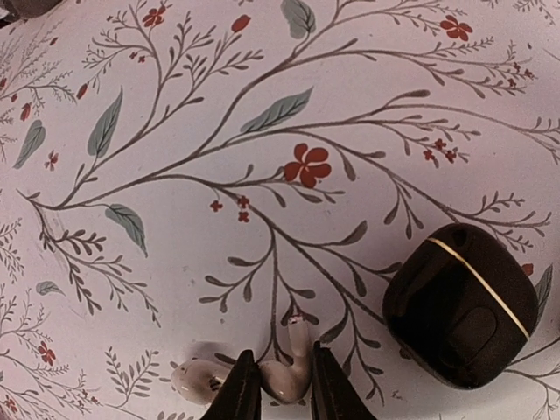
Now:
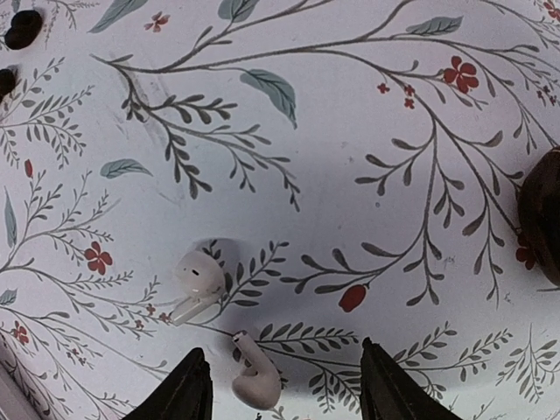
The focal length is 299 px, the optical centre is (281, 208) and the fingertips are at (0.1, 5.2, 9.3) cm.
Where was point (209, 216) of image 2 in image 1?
[104, 328]
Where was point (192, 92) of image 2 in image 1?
[77, 227]
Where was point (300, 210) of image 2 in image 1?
[161, 326]
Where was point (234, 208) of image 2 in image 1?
[118, 323]
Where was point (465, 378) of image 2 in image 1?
out of view
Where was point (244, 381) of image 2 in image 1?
out of view
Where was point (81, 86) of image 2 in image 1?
[14, 217]
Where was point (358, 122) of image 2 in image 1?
[195, 245]
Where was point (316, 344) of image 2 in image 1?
out of view
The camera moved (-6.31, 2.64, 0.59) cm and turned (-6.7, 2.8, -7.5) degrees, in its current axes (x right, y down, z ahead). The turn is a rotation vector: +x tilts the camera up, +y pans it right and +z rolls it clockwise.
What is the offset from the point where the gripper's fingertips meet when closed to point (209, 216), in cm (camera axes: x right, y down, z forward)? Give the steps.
In image 1: (104, 328)
Lens distortion: too large to triangulate
Depth by eye ~ 10.2 cm
Right of the camera = (x - centre x) * depth / focal length = (209 - 281) * 10.2 / 299 = -2.5 cm
Down from the camera = (y - centre y) * depth / focal length = (216 - 208) * 10.2 / 299 = 0.3 cm
From the fingertips = (right, down, depth) - fingertips = (-2.5, 0.3, 10.2) - (0.1, 5.2, 9.3) = (-2.6, -4.9, 0.9) cm
Between the fingers? no
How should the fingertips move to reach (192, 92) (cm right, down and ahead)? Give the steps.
In image 1: (77, 227)
Lens distortion: too large to triangulate
Depth by eye ~ 10.1 cm
Right of the camera ~ -3.3 cm
Down from the camera ~ -4.3 cm
From the fingertips = (right, down, depth) - fingertips = (-3.3, -4.3, 10.1) - (0.1, 5.2, 9.3) = (-3.4, -9.5, 0.8) cm
Between the fingers? no
